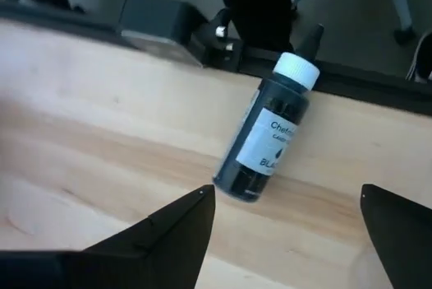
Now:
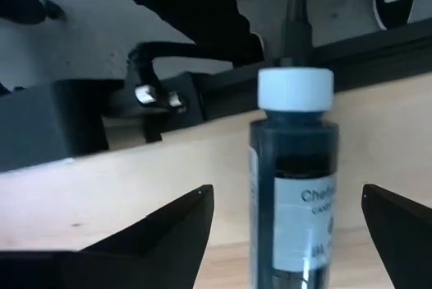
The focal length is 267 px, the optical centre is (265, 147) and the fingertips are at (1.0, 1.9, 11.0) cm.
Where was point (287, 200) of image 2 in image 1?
[262, 122]
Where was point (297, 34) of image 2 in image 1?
[310, 45]
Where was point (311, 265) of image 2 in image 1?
[257, 169]
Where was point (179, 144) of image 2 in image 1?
[215, 78]
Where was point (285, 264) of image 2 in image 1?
[243, 160]
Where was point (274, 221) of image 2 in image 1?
[250, 132]
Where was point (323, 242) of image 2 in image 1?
[270, 160]
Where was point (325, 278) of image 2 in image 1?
[260, 183]
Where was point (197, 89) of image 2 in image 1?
[242, 51]
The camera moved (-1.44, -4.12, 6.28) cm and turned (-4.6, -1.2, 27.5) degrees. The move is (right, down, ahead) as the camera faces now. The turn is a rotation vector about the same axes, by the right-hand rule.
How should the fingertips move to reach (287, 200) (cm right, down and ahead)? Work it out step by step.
Same point in image 1: (262, 122)
Lens distortion: small
Corrected for the turn = (262, 122) rotated by (4.6, 1.2, -27.5) degrees = (251, 104)
Shift in y = 104 − 200 = -96 px
Pixels from centre = 104 − 147 = -43 px
Depth = (focal length × move down − pixels from centre × move ahead) / shift = (267 × (-4.12) − (-43) × 6.28) / (-96) = (-1100.04 − (-270.04)) / (-96) = -830 / (-96) = 8.6 cm
Right of the camera = (x − centre x) × depth / focal length = (287 − 265) × 8.6 / 267 = 0.7 cm
Down from the camera = (y − centre y) × depth / focal length = (200 − 147) × 8.6 / 267 = 1.7 cm
Offset = (right, down, depth) − fingertips = (0.7, 1.7, 8.6) − (1.0, 1.9, 11.0) = (-0.3, -0.2, -2.4) cm
Would the fingertips close on that exact spot? yes
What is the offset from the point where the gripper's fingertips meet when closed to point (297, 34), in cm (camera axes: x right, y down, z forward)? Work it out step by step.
Same point in image 1: (310, 45)
Lens distortion: small
Corrected for the turn = (310, 45) rotated by (4.6, 1.2, -27.5) degrees = (258, 9)
Shift in x = 258 − 297 = -39 px
Pixels from centre = 258 − 265 = -7 px
Depth = (focal length × move right − pixels from centre × move ahead) / shift = (267 × (-1.44) − (-7) × 6.28) / (-39) = (-384.48 − (-43.96)) / (-39) = -340.52 / (-39) = 8.7 cm
Right of the camera = (x − centre x) × depth / focal length = (297 − 265) × 8.7 / 267 = 1.0 cm
Down from the camera = (y − centre y) × depth / focal length = (34 − 147) × 8.7 / 267 = -3.7 cm
Offset = (right, down, depth) − fingertips = (1.0, -3.7, 8.7) − (1.0, 1.9, 11.0) = (0.0, -5.6, -2.3) cm
Would the fingertips close on that exact spot? no
